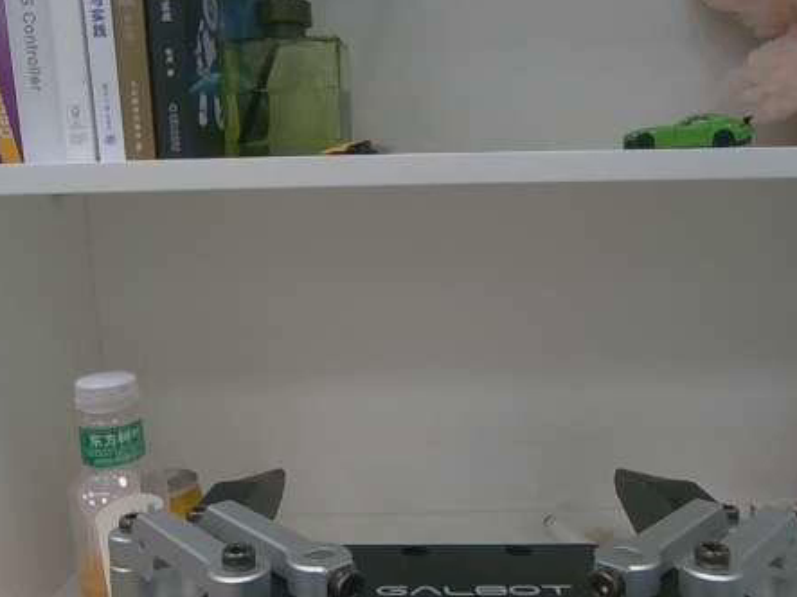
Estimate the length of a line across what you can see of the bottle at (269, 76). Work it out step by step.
Physical size ≈ 9.0 cm
Edge pixels: (223, 78), (345, 73)
Size in the image = √((345 − 223)² + (78 − 73)²) = 122 px
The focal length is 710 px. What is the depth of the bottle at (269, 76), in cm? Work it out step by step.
Distance = focal length × physical size / size in the image = 710 × 9.0 / 122 = 52.4 cm
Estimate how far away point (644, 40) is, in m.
0.63
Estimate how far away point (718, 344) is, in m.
0.69
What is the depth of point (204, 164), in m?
0.42
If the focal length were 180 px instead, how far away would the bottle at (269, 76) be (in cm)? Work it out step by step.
Distance = focal length × physical size / size in the image = 180 × 9.0 / 122 = 13.3 cm
